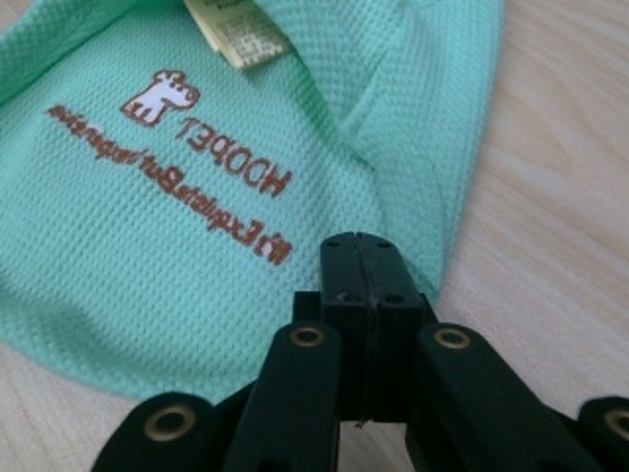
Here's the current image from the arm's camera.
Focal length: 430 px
Query: How much distance separates the camera from the surface at 12,181 in inches?
Result: 4.5
Query: Checking: how far is the green garment at 140,215 from my camera right now in inches?
Result: 4.1
